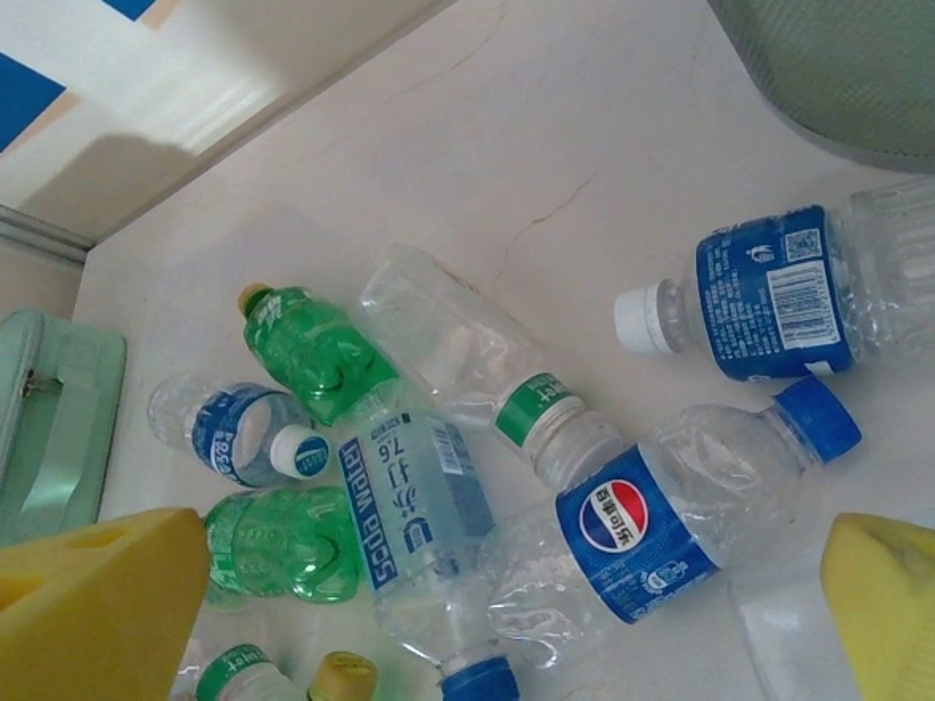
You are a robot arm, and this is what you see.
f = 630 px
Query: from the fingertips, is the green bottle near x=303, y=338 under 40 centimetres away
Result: yes
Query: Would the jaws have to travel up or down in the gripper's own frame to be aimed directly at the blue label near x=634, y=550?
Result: down
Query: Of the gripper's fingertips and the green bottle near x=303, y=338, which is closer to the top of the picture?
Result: the green bottle near x=303, y=338
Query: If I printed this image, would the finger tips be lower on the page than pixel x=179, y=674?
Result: no
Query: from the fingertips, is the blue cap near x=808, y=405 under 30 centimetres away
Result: yes
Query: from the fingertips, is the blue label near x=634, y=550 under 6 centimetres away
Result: no
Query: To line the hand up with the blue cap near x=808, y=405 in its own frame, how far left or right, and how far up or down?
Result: right by 10.7 centimetres, then down by 5.7 centimetres
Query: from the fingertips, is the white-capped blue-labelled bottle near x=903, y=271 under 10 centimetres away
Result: no
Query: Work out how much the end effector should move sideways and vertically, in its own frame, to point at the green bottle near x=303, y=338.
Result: left by 12.6 centimetres, then down by 10.7 centimetres
